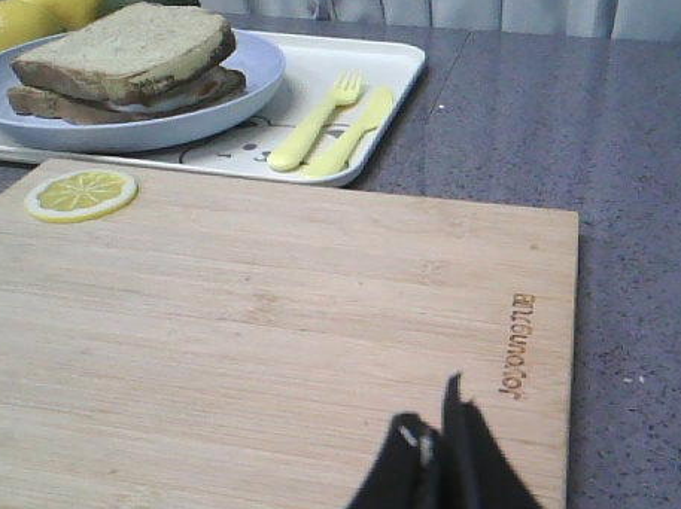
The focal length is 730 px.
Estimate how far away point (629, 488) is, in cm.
27.8
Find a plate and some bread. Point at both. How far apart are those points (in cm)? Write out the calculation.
Plate: at (258, 58), depth ≈ 61.0 cm
Bread: at (103, 63), depth ≈ 48.1 cm
Gap in the image plane ≈ 8.1 cm
Depth gap = 61.0 − 48.1 = 12.9 cm
Total distance = √(gap in the image plane² + depth gap²) = √(8.1² + 12.9²) = 15.2 cm
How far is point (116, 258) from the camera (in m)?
0.373
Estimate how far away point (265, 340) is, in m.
0.322
